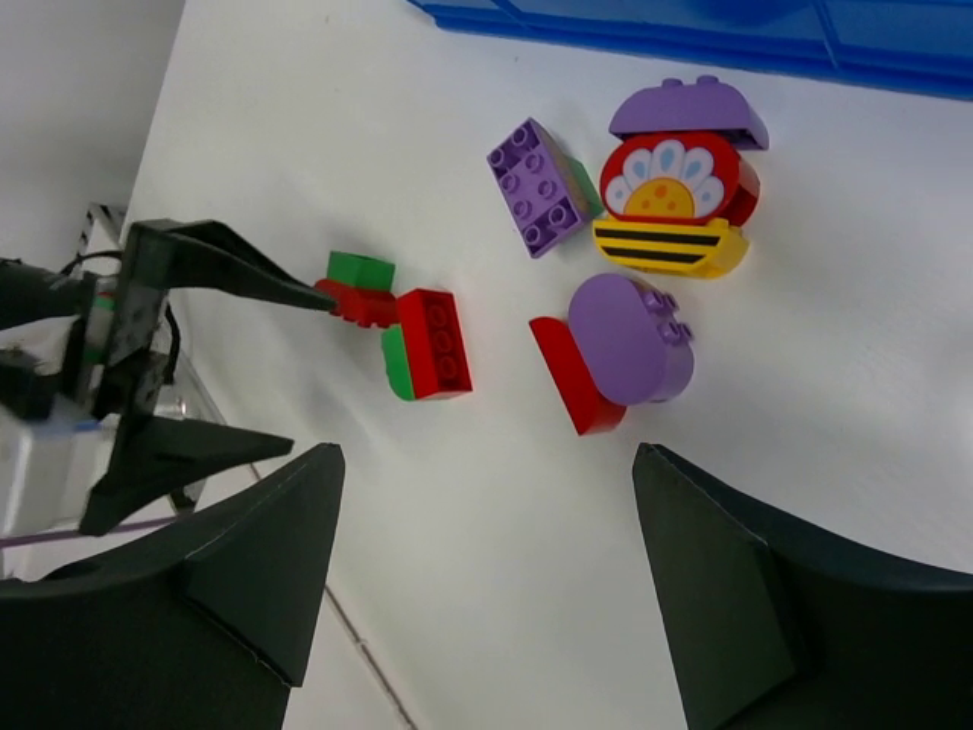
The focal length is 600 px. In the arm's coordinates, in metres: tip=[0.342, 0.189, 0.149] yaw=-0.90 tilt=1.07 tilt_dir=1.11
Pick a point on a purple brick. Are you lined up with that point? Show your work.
Purple brick: pixel (633, 342)
Going straight down, the gripper lands at: (706, 434)
Gap right in the picture ~ -0.020 m
Gap up in the picture ~ 0.042 m
Picture right, in the arm's axes = (cos(yaw), sin(yaw)) = (cos(-0.90), sin(-0.90)) = (0.622, -0.783)
Picture up, in the arm's axes = (-sin(yaw), cos(yaw)) = (0.783, 0.622)
Move = gap right * picture right + gap up * picture up = -0.020 * (0.622, -0.783) + 0.042 * (0.783, 0.622) = (0.020, 0.042) m
Target = tip + move = (0.342, 0.189) + (0.020, 0.042) = (0.362, 0.231) m
Distance to move = sqrt(0.020**2 + 0.042**2) = 0.047 m
Lined up (within 0.02 m)? 0.047 >= 0.02, so no
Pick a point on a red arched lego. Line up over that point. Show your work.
Red arched lego: pixel (593, 414)
Going straight down, the gripper lands at: (706, 434)
Gap right in the picture ~ -0.043 m
Gap up in the picture ~ 0.010 m
Picture right, in the arm's axes = (cos(yaw), sin(yaw)) = (cos(-0.90), sin(-0.90)) = (0.622, -0.783)
Picture up, in the arm's axes = (-sin(yaw), cos(yaw)) = (0.783, 0.622)
Move = gap right * picture right + gap up * picture up = -0.043 * (0.622, -0.783) + 0.010 * (0.783, 0.622) = (-0.019, 0.040) m
Target = tip + move = (0.342, 0.189) + (-0.019, 0.040) = (0.323, 0.229) m
Distance to move = sqrt((-0.019)**2 + 0.040**2) = 0.044 m
Lined up before the move (within 0.02 m)? 0.044 >= 0.02, so no
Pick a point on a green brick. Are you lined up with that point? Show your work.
Green brick: pixel (362, 272)
Going straight down, the gripper lands at: (706, 434)
Gap right in the picture ~ -0.209 m
Gap up in the picture ~ 0.101 m
Picture right, in the arm's axes = (cos(yaw), sin(yaw)) = (cos(-0.90), sin(-0.90)) = (0.622, -0.783)
Picture up, in the arm's axes = (-sin(yaw), cos(yaw)) = (0.783, 0.622)
Move = gap right * picture right + gap up * picture up = -0.209 * (0.622, -0.783) + 0.101 * (0.783, 0.622) = (-0.051, 0.226) m
Target = tip + move = (0.342, 0.189) + (-0.051, 0.226) = (0.291, 0.415) m
Distance to move = sqrt((-0.051)**2 + 0.226**2) = 0.232 m
Lined up (within 0.02 m)? 0.232 >= 0.02, so no
